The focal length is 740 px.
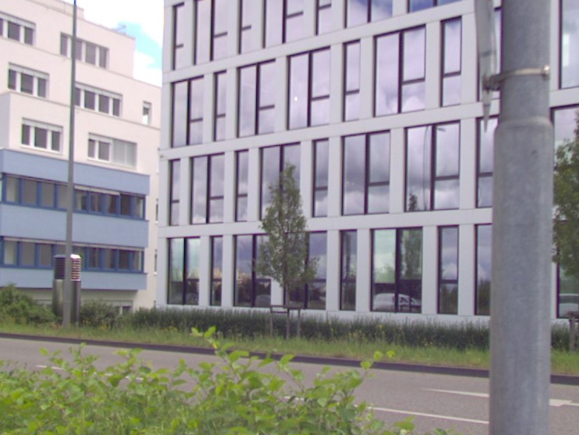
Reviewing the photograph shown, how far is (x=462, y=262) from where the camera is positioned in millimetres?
24999

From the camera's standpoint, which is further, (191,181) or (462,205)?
(191,181)

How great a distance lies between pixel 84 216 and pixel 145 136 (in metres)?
8.58

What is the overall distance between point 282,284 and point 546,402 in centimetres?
1558

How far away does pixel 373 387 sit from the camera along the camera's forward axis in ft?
35.2

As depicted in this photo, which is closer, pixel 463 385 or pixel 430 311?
pixel 463 385

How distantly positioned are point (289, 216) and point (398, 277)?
837cm

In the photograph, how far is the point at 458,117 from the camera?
84.1 ft

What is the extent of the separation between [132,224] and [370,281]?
27.7m

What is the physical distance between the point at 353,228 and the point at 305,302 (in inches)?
140

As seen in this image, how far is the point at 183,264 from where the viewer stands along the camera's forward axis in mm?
33236

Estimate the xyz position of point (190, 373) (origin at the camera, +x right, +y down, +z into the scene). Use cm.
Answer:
(-168, 257, 1240)

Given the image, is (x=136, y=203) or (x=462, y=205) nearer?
(x=462, y=205)

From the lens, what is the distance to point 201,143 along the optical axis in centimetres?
3283

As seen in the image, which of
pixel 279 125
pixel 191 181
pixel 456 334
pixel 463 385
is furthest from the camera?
pixel 191 181

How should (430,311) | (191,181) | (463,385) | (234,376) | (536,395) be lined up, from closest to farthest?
(536,395)
(463,385)
(234,376)
(430,311)
(191,181)

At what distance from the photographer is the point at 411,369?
482 inches

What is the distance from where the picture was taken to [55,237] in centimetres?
4606

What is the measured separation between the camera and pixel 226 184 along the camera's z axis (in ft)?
104

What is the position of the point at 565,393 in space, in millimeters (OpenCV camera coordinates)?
(3712, 2307, 9948)

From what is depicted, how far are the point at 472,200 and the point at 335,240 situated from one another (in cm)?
554

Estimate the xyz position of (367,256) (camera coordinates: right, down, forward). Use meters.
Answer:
(2.84, 1.38, 27.30)

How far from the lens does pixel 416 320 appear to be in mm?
25844
